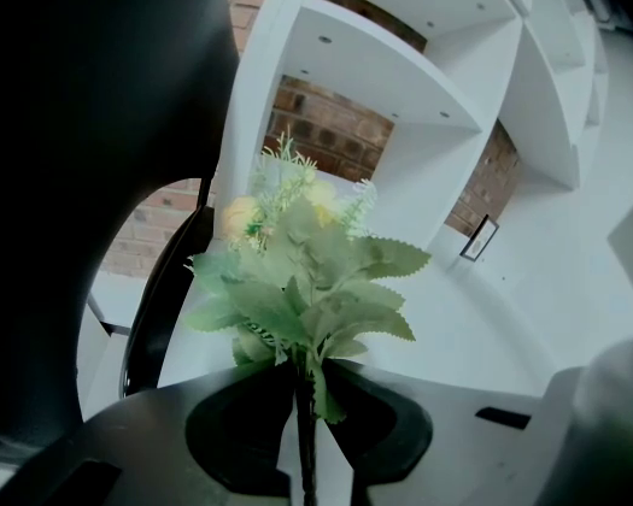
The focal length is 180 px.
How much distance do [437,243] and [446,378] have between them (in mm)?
578

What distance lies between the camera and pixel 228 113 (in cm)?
12.4

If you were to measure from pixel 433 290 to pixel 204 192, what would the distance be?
478mm

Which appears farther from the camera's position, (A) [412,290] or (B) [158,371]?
(A) [412,290]

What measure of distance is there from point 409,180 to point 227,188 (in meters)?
0.295

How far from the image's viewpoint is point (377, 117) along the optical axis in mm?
409

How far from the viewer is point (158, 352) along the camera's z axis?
0.097m

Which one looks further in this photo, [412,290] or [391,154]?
[391,154]

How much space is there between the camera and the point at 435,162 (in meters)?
0.250

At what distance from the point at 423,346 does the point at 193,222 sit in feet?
1.122

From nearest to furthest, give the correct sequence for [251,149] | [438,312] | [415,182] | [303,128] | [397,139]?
1. [251,149]
2. [438,312]
3. [415,182]
4. [397,139]
5. [303,128]

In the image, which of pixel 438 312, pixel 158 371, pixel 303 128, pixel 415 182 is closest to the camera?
pixel 158 371

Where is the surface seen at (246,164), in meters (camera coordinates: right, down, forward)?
(-0.061, -0.080, 0.150)

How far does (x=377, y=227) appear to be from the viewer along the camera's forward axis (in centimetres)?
36.7

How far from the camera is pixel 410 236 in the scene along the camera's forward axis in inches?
11.26

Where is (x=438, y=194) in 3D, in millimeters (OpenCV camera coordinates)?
(182, -90, 245)

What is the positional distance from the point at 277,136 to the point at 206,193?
0.681 feet

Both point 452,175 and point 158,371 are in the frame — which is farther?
point 452,175

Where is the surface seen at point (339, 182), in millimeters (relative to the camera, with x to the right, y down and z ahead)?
(51, -157, 396)

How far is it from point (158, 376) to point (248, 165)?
0.609ft

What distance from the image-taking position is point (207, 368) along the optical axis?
8.2cm

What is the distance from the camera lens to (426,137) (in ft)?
0.881

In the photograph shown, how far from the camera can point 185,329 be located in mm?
96
